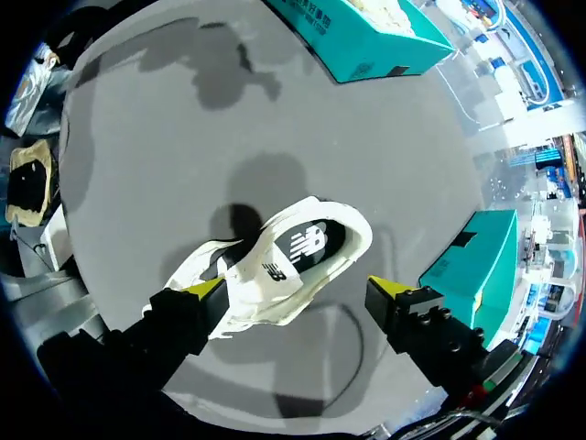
closer: the spot at (456, 161) or the spot at (292, 99) = spot at (292, 99)
3D dist the spot at (292, 99) to the spot at (270, 103) (cm) = 3.6
the spot at (352, 147) camera distance (cm) = 28.8
camera-to-spot at (270, 103) distance (cm) = 26.3
depth to the spot at (244, 210) (cm) = 25.4
the spot at (299, 324) distance to camera (cm) = 26.5
